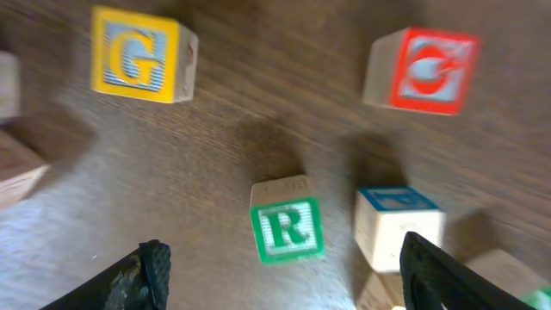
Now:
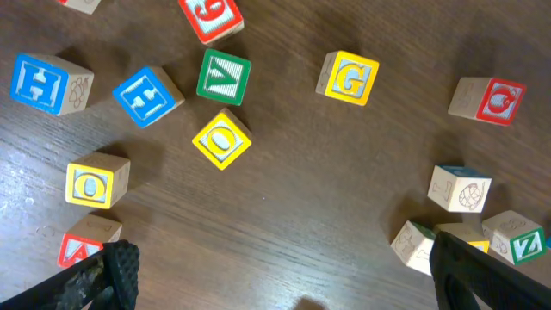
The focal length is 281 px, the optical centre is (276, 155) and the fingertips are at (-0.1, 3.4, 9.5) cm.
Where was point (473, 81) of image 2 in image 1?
[387, 42]
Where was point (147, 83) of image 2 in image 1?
out of view
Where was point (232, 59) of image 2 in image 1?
out of view
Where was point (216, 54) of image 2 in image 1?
out of view
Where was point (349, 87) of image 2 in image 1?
[135, 73]
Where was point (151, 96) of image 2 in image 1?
out of view
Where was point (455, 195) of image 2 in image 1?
[379, 244]
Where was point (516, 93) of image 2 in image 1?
[462, 52]
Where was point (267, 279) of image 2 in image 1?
out of view
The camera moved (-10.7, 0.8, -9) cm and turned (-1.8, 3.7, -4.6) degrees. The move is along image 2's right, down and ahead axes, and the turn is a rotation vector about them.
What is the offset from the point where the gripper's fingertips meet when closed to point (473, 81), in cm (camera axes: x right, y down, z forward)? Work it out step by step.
Same point in image 1: (387, 42)
Lens distortion: small
Corrected for the turn = (387, 42) rotated by (1.8, -3.7, 4.6) degrees = (377, 43)
Disparity in x = 377 - 473 = -96 px
Pixels from centre = 377 - 276 = 101 px
Depth = (focal length × move right - pixels from centre × move ahead) / disparity = (281 × (-10.7) - 101 × (-9)) / (-96) = (-3006.7 - (-909)) / (-96) = -2097.7 / (-96) = 21.9 cm
Right of the camera ≈ 15.7 cm
Down from the camera ≈ -5.9 cm
Offset = (right, down, depth) - fingertips = (15.7, -5.9, 21.9) - (-0.1, 3.4, 9.5) = (15.8, -9.3, 12.4) cm
Between the fingers? no
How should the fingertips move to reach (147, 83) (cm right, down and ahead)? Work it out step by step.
Same point in image 1: out of view, so can't triangulate
Depth ≈ 17.8 cm
Right of the camera = (x - centre x) × depth / focal length = (147 - 276) × 17.8 / 281 = -8.2 cm
Down from the camera = (y - centre y) × depth / focal length = (83 - 155) × 17.8 / 281 = -4.6 cm
Offset = (right, down, depth) - fingertips = (-8.2, -4.6, 17.8) - (-0.1, 3.4, 9.5) = (-8.1, -8.0, 8.3) cm
Between the fingers? no
